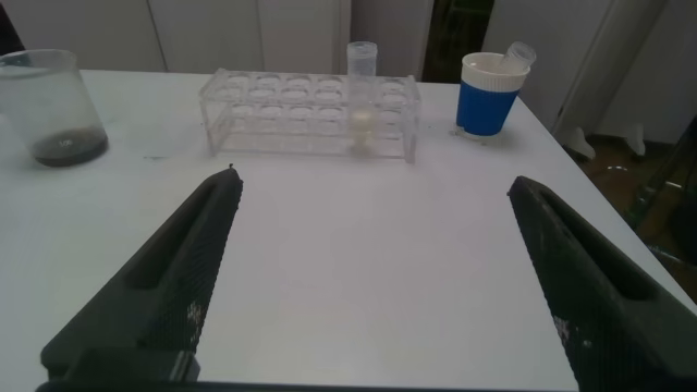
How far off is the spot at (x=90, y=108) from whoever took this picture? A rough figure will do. Maybe 15 inches.
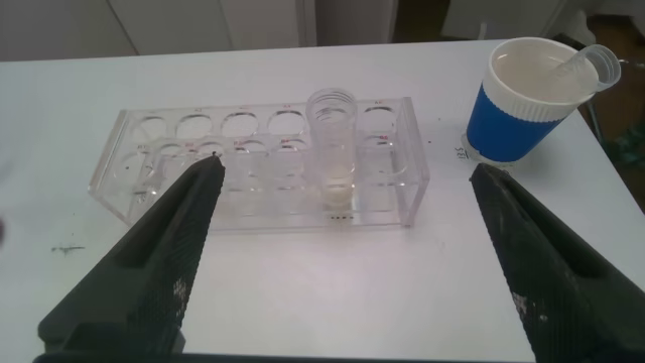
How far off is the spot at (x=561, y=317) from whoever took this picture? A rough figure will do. Maybe 3 inches.
